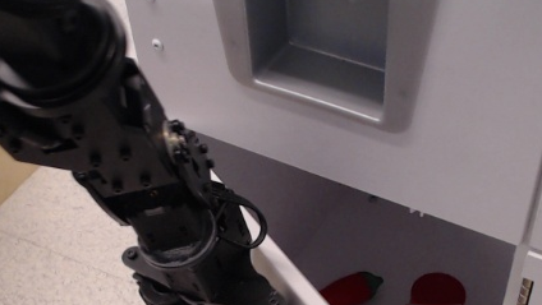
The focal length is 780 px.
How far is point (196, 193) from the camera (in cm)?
34.8
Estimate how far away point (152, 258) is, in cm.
37.8
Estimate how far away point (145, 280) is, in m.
0.44
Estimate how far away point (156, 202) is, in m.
0.35
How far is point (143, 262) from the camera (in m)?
0.43
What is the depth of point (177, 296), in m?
0.45
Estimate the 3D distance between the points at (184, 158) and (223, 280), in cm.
10.1
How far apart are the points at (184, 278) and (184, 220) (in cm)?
4.9
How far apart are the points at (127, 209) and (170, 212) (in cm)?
2.0
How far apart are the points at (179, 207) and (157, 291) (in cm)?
10.4
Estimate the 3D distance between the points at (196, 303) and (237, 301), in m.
0.02
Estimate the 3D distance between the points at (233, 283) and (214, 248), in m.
0.03
